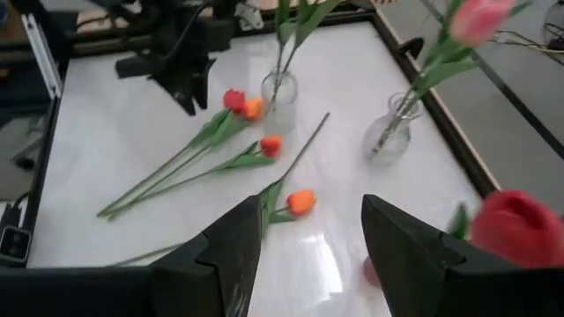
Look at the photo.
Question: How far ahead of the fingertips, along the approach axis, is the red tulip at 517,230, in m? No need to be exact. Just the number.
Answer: 0.01

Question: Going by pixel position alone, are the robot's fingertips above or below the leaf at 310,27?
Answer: below

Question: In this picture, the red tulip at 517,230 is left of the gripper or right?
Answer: right

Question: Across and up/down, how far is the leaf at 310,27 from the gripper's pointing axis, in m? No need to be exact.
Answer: right by 0.02 and up by 0.09

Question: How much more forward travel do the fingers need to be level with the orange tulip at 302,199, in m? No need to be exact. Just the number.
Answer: 0.30

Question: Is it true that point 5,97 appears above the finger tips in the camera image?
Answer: yes

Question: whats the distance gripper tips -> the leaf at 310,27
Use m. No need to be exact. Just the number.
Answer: 0.31

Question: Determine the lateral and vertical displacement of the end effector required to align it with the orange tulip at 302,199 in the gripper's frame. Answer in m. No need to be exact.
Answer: right by 0.01 and down by 0.16

